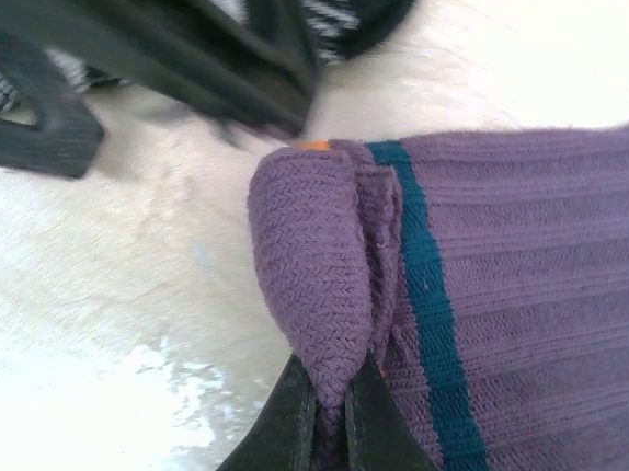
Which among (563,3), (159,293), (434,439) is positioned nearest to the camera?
(434,439)

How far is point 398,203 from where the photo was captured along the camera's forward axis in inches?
4.09

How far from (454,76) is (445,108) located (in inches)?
0.48

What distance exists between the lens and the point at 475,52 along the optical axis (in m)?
0.133

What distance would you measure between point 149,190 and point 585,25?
0.146 meters

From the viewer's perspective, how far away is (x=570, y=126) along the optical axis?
12.5cm

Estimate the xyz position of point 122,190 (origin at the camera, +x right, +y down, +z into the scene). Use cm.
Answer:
(-5.4, -1.3, 12.1)

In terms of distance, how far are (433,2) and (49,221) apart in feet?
0.441

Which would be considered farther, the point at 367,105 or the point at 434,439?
the point at 367,105

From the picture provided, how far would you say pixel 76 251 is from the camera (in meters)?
0.116

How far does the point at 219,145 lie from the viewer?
0.409ft

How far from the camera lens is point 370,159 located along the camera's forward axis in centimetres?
10.9

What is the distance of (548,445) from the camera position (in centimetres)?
9.2

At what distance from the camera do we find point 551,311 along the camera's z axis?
0.101 metres

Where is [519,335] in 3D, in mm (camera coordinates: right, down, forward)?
(47, 23, 98)

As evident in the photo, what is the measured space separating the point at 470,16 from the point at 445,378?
11.3 cm
